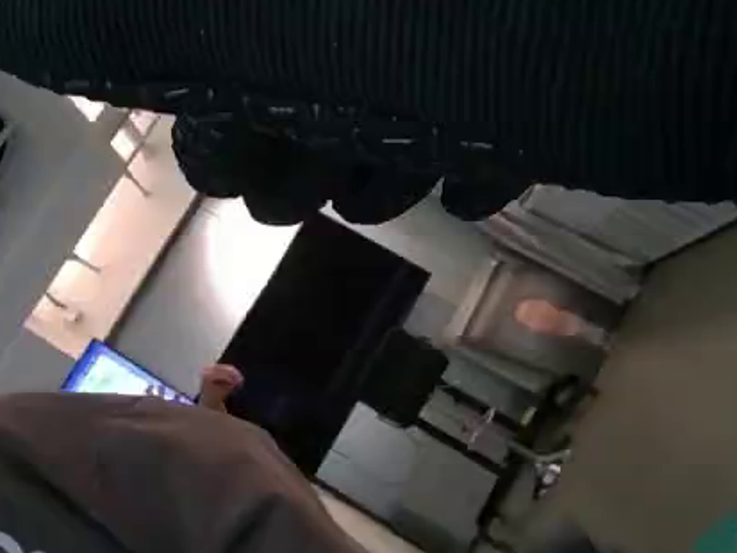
Query: Which has the lower depth value, point (45, 512) or point (505, 40)? Format: JSON
Result: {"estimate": "point (505, 40)"}
Query: Tell me the distance from the viewpoint to point (59, 437). I need it in centimeters. Roughly is fine. Format: JSON
Result: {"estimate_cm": 58}
Query: Report the depth difference of point (34, 470) with respect to point (8, 20). I need it in centimeters. Roughly is fine. Format: JSON
Result: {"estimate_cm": 49}
Query: For the log: distance between point (59, 437) and point (370, 111)? I need it in centimeters. Roughly is fine. Format: JSON
Result: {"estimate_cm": 58}
Query: Please report the distance between the lens and point (570, 136). I need it in centimeters. Roughly is fine. Format: JSON
Result: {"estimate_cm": 7}
Query: Find the distance between point (8, 20) and point (505, 40). I need it in centimeters. Roughly is fine. Format: JSON
Result: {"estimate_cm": 6}
Query: Tell me the distance from the viewpoint to point (370, 111). I need it in centimeters. Roughly is fine. Format: JSON
Result: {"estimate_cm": 8}
